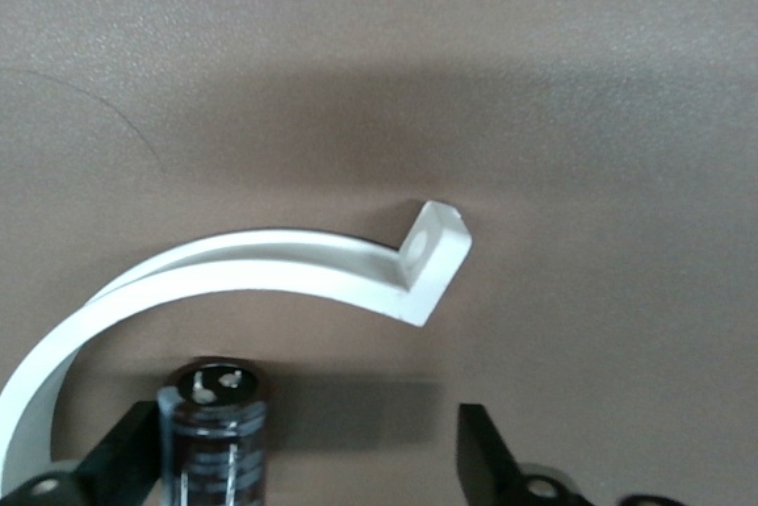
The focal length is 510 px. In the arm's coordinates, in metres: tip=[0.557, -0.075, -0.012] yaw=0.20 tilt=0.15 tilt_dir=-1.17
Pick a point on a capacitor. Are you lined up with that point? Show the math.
Capacitor: pixel (213, 401)
Where the gripper would land: (309, 432)
Gap right in the picture ≈ -0.024 m
Gap up in the picture ≈ 0.028 m
Picture right, in the arm's axes = (cos(yaw), sin(yaw)) = (cos(0.20), sin(0.20)) = (0.980, 0.199)
Picture up, in the arm's axes = (-sin(yaw), cos(yaw)) = (-0.199, 0.980)
Move = gap right × picture right + gap up × picture up = -0.024 × (0.980, 0.199) + 0.028 × (-0.199, 0.980) = (-0.029, 0.023) m
New position = tip + move = (0.557, -0.075) + (-0.029, 0.023) = (0.528, -0.052) m
Length of the move = √((-0.029)² + 0.023²) = 0.037 m
Lined up (within 0.02 m)? 0.037 ≥ 0.02, so no
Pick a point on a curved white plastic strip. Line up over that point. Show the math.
Curved white plastic strip: pixel (371, 276)
Where the gripper would land: (309, 432)
Gap right in the picture ≈ 0.018 m
Gap up in the picture ≈ 0.062 m
Picture right, in the arm's axes = (cos(yaw), sin(yaw)) = (cos(0.20), sin(0.20)) = (0.980, 0.199)
Picture up, in the arm's axes = (-sin(yaw), cos(yaw)) = (-0.199, 0.980)
Move = gap right × picture right + gap up × picture up = 0.018 × (0.980, 0.199) + 0.062 × (-0.199, 0.980) = (0.005, 0.064) m
New position = tip + move = (0.557, -0.075) + (0.005, 0.064) = (0.562, -0.011) m
Length of the move = √(0.005² + 0.064²) = 0.064 m
Lined up before the move (within 0.02 m)? 0.064 ≥ 0.02, so no
